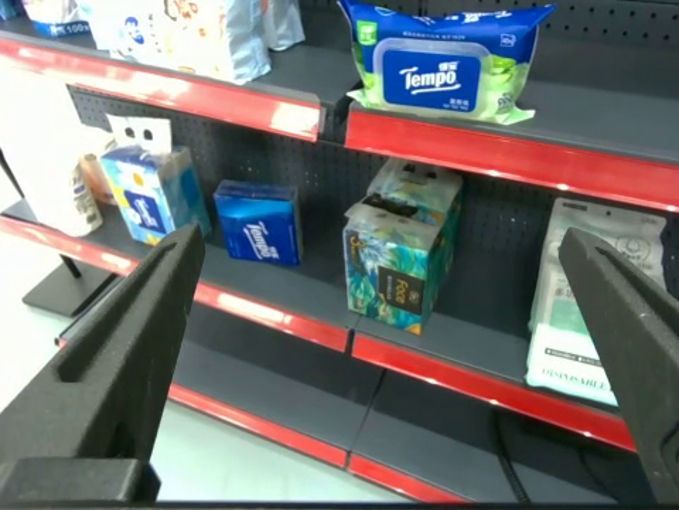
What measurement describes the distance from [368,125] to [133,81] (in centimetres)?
31.5

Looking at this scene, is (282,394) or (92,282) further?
(92,282)

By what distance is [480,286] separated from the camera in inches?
32.52

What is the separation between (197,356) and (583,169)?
981 mm

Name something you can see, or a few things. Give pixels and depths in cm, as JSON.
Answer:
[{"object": "green box", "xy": [401, 248], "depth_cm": 64.6}, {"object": "wipes pack", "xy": [443, 64], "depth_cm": 43.7}, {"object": "blue box", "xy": [258, 224], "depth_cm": 82.7}, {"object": "pouch", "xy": [562, 329], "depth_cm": 67.7}]

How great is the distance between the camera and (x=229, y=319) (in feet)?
4.05

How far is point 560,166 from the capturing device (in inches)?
17.38

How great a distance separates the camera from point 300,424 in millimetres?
1015

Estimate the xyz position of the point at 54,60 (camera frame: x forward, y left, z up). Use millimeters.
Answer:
(645, 387, 265)

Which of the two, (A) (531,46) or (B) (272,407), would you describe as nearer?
(A) (531,46)

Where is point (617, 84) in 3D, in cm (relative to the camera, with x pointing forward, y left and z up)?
(52.7, -31.8, 19.5)

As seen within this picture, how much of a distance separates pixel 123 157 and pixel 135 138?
40 millimetres

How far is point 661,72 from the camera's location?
0.55 m

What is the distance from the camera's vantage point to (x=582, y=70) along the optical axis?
55.8 centimetres

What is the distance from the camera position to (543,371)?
0.66 meters

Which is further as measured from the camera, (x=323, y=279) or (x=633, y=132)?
(x=323, y=279)

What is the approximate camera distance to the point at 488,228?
0.86m

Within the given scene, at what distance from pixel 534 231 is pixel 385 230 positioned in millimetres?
335
